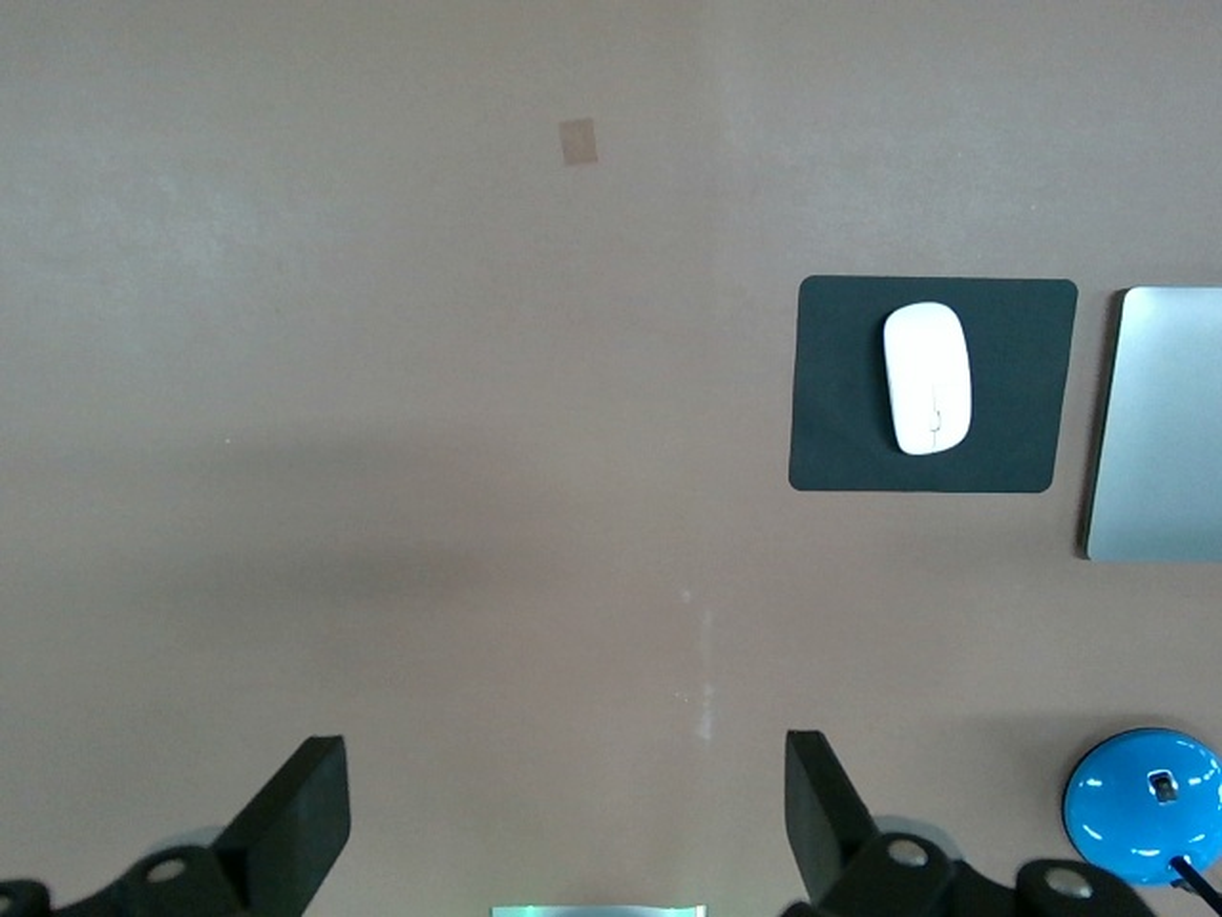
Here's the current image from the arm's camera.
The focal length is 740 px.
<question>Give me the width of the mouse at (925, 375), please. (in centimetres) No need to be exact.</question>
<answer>roughly 6 cm</answer>
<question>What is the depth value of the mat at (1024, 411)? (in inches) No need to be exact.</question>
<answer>roughly 22 in</answer>
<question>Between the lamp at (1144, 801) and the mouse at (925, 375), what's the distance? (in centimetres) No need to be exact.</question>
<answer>roughly 40 cm</answer>
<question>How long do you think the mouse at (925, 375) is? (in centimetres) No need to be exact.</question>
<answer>roughly 11 cm</answer>
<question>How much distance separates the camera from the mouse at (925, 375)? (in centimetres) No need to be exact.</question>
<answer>roughly 53 cm</answer>
